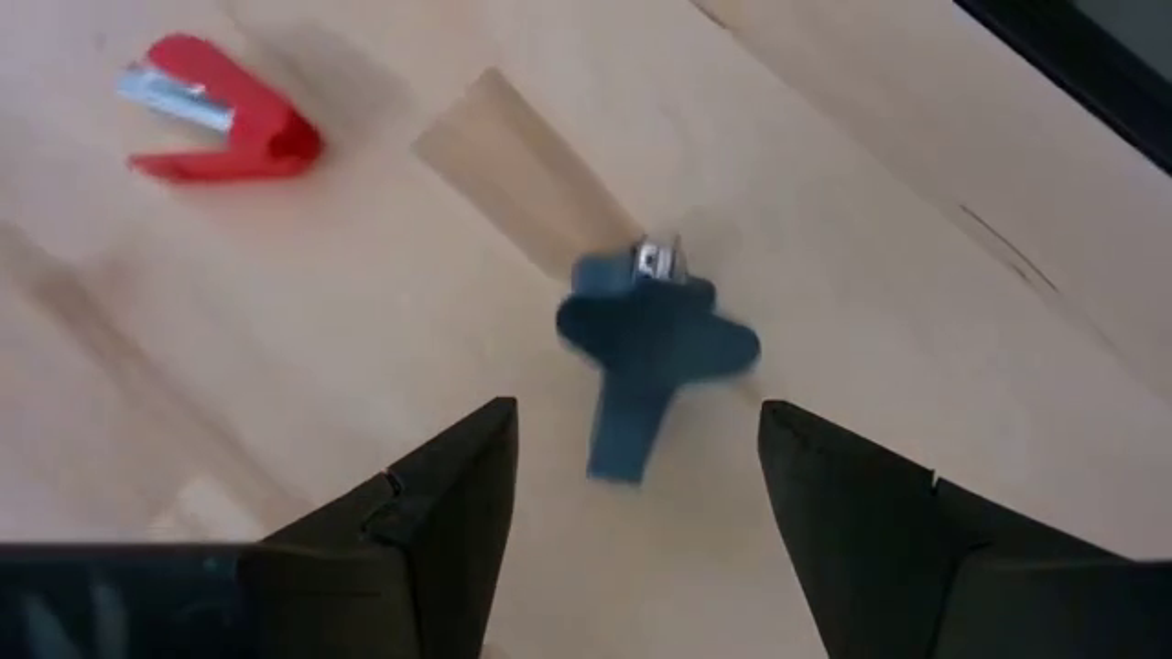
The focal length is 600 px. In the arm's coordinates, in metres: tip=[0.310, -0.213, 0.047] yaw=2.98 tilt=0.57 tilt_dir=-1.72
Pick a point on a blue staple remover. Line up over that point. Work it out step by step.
Blue staple remover: at (645, 357)
Spot straight below the gripper: (638, 441)
Offset right in the image ≈ 0.001 m
Offset up in the image ≈ 0.015 m
Image right, in the arm's axes = (cos(yaw), sin(yaw)) = (cos(2.98), sin(2.98)) = (-0.987, 0.161)
Image up, in the arm's axes = (-sin(yaw), cos(yaw)) = (-0.161, -0.987)
Move = offset right × image right + offset up × image up = 0.001 × (-0.987, 0.161) + 0.015 × (-0.161, -0.987) = (-0.003, -0.015) m
New position = tip + move = (0.310, -0.213) + (-0.003, -0.015) = (0.307, -0.228) m
Distance to move = √((-0.003)² + (-0.015)²) = 0.015 m
Lined up before the move (within 0.02 m)? 0.015 < 0.02, so yes
